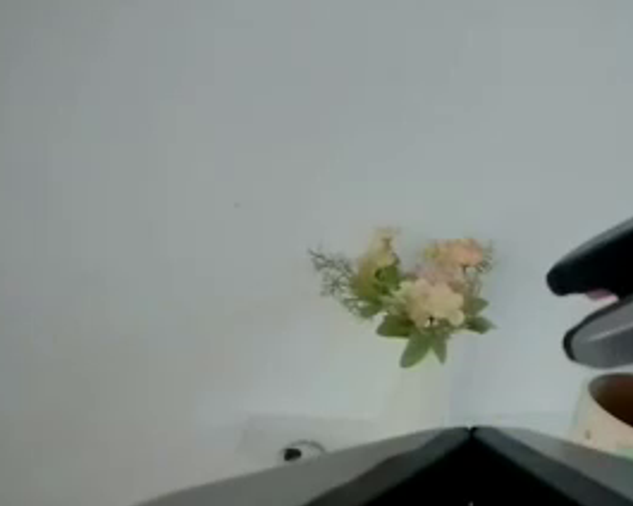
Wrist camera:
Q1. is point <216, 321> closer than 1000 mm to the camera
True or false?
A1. true

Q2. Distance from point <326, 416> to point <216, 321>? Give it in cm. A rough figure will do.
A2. 22

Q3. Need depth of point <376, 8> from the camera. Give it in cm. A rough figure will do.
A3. 46

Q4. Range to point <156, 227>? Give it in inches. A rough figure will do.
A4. 21

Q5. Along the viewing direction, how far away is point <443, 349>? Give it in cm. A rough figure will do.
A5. 35

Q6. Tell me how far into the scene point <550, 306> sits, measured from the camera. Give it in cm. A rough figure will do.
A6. 50

